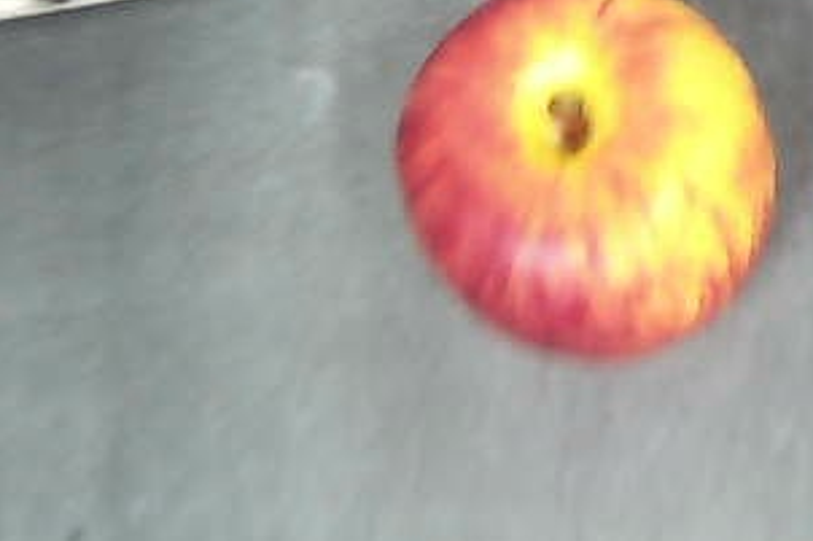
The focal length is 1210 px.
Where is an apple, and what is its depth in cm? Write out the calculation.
Pixel: (588, 162)
Endpoints: (470, 13), (712, 316)
Span in pixels = √((712 - 470)² + (316 - 13)²) = 388 px
Real span ≈ 7.5 cm
Depth = focal length × real span / span in pixels = 1210 × 7.5 / 388 = 23.4 cm
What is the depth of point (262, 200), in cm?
31.0
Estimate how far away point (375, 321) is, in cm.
29.9
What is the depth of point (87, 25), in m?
0.328
